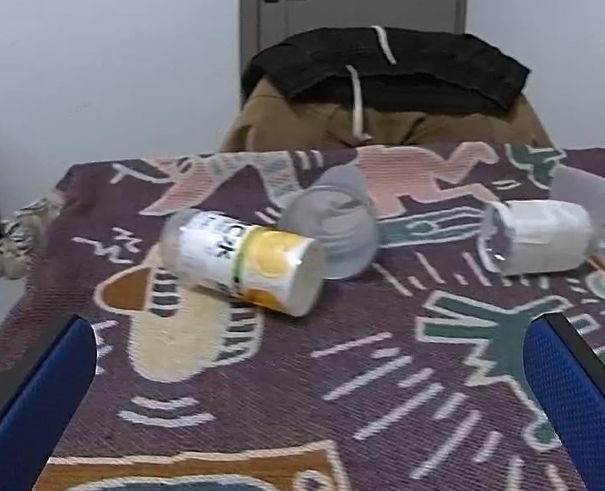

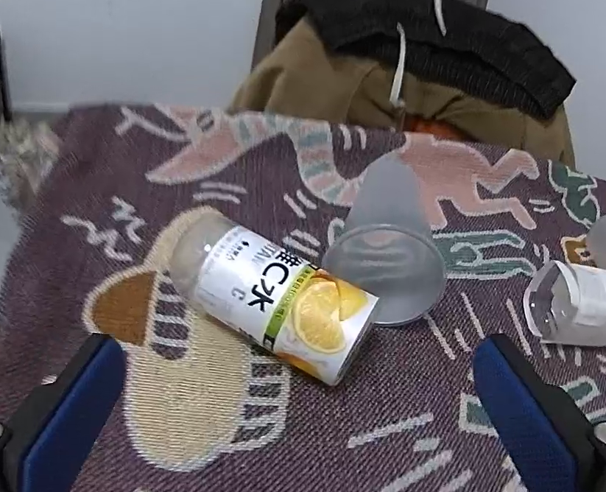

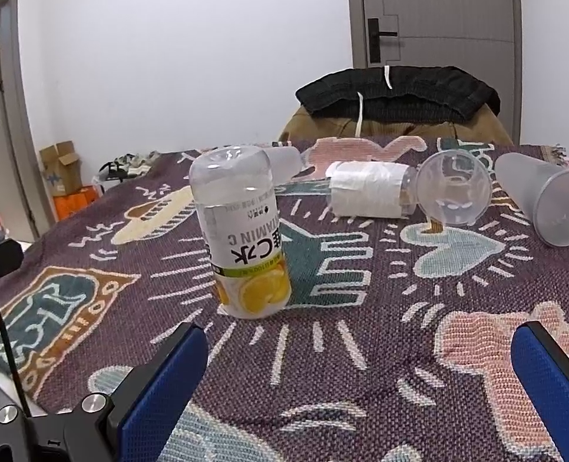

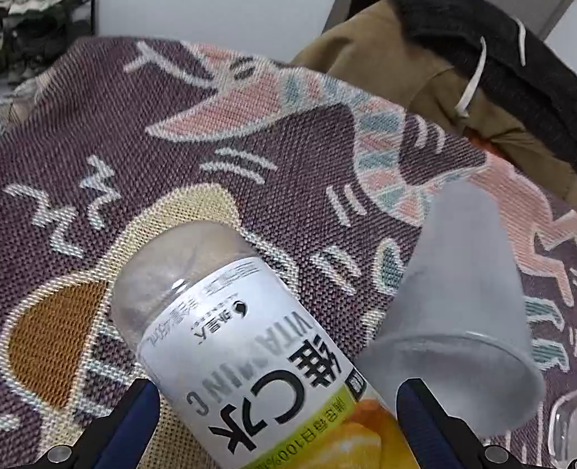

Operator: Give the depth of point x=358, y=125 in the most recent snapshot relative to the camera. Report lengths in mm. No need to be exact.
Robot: 252 millimetres.
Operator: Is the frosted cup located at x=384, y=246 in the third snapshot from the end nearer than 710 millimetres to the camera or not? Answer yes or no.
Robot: Yes.
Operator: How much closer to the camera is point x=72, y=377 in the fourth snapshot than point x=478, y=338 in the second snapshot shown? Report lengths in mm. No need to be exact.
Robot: 221 millimetres.
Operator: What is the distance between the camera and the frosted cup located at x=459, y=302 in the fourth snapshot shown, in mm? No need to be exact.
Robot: 120 millimetres.
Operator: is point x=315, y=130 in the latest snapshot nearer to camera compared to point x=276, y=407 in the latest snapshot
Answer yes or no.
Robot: No.
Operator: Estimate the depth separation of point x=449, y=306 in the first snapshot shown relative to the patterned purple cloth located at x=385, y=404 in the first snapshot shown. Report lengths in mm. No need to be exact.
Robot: 93 millimetres.
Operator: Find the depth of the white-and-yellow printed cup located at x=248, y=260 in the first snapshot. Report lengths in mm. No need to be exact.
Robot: 387 millimetres.
